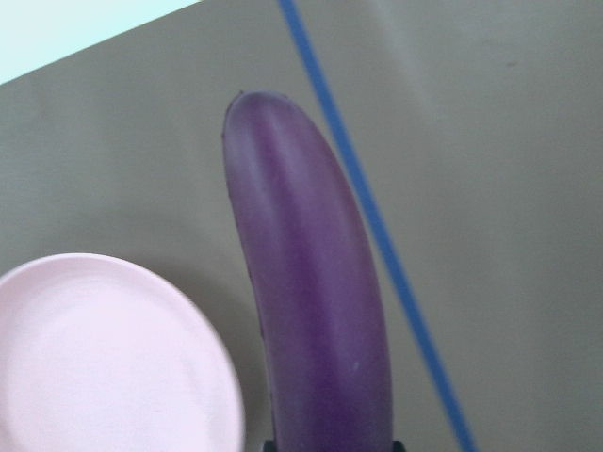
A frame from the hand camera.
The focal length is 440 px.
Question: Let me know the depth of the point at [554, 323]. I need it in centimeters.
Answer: The camera is 27.5 centimeters from the point at [554, 323].

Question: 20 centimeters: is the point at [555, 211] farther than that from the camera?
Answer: Yes

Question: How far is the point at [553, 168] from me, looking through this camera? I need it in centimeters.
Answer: The camera is 27.5 centimeters from the point at [553, 168].

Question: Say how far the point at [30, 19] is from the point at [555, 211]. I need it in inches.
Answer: approx 15.3 inches

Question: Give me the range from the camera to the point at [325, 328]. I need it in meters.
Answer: About 0.117 meters from the camera.

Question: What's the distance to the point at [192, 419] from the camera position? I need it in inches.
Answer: 11.5 inches.

